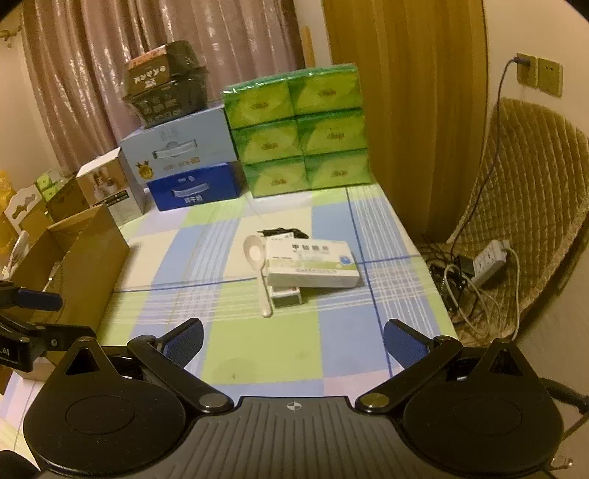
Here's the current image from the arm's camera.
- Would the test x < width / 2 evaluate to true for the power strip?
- no
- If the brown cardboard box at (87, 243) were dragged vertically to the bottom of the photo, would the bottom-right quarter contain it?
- no
